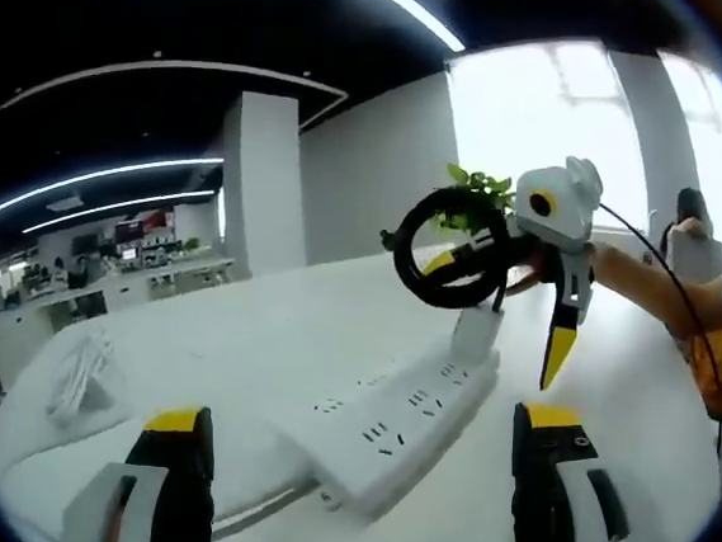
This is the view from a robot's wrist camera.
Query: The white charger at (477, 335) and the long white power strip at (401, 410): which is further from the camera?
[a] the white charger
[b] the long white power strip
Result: [a]
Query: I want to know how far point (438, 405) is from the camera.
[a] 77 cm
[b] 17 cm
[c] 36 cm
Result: [b]
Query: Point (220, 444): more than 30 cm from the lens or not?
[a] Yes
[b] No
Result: [b]
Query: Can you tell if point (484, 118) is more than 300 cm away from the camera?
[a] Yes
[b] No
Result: [b]
